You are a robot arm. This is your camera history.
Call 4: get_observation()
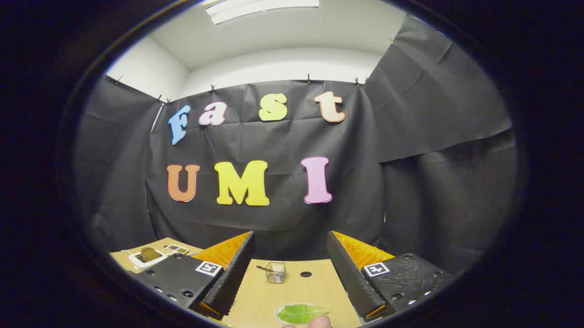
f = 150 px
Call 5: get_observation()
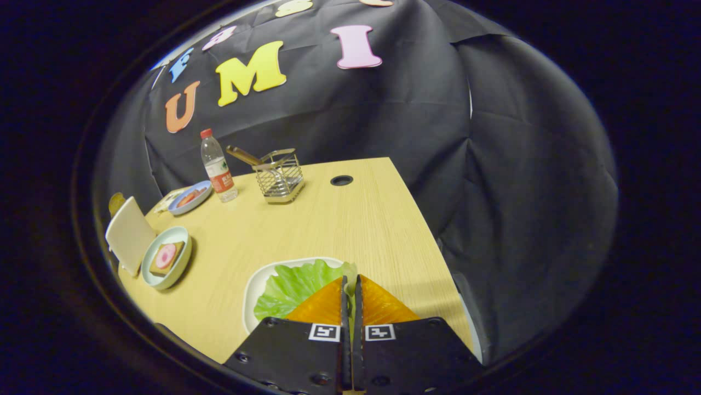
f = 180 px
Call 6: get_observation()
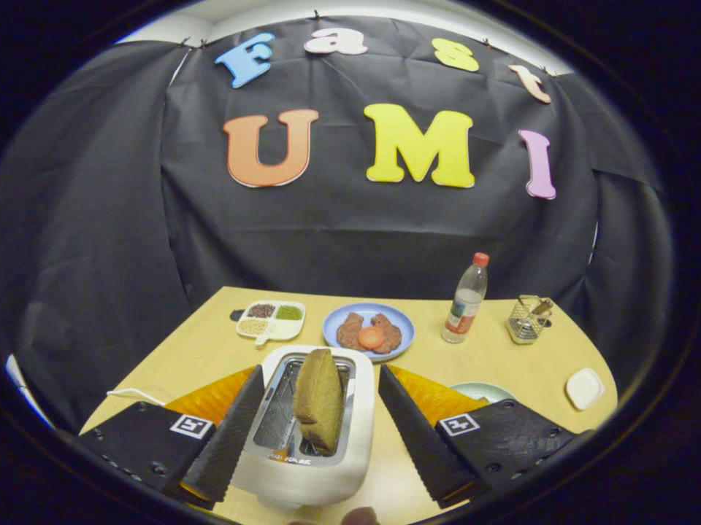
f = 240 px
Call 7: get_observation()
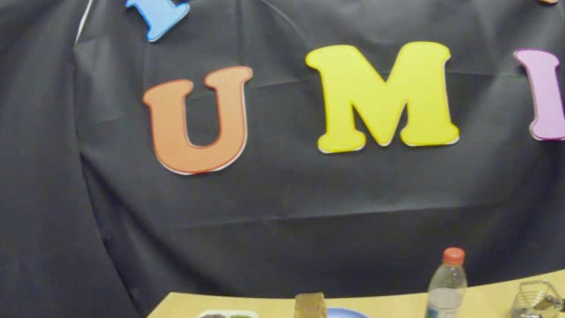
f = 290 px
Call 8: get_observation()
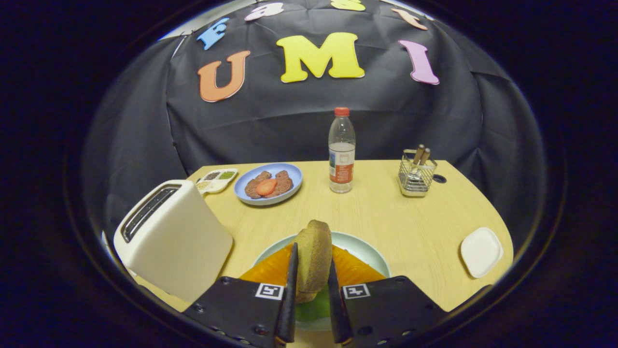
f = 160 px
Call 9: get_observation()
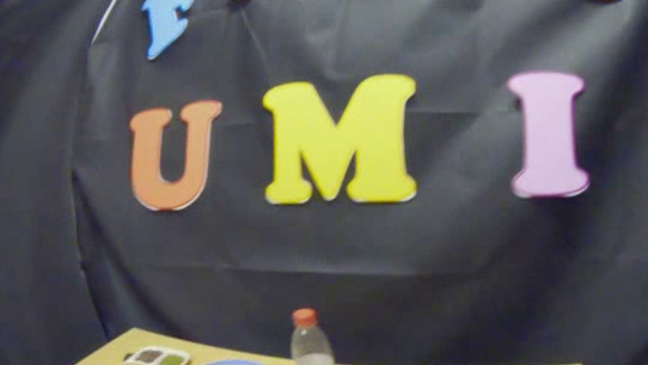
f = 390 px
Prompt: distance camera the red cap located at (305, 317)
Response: 54.8 cm

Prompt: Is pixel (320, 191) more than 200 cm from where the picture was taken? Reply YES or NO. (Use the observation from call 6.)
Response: NO

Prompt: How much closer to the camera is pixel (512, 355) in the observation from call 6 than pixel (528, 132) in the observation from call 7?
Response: 16.9 cm

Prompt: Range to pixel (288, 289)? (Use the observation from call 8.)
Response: 6.5 cm

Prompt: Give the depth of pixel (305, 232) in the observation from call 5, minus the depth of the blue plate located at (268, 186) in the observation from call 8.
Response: -13.4 cm

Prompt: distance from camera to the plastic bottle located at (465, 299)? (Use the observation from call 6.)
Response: 44.4 cm

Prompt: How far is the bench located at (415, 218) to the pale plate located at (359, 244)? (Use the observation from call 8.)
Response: 16.6 cm

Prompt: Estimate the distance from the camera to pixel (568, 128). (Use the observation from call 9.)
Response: 67.1 cm

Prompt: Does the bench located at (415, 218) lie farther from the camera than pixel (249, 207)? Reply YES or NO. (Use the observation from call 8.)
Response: NO

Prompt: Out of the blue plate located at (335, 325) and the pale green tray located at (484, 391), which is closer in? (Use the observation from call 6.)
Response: The pale green tray

